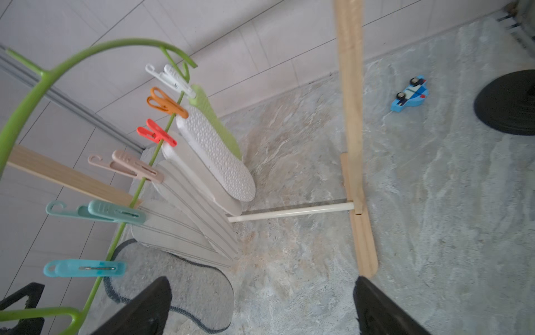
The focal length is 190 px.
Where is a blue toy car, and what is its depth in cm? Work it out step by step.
Position in the image: (413, 97)
Edge pixels: (404, 90), (419, 104)
Size in pixels = sqrt((419 - 404)**2 + (104 - 90)**2) = 21 px
Actual size ~ 4.0 cm
Distance from the camera = focal length * actual size / size in pixels = 190 * 4.0 / 21 = 36.2 cm
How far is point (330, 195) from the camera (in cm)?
39.4
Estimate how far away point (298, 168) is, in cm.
45.4
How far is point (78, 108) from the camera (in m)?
0.67
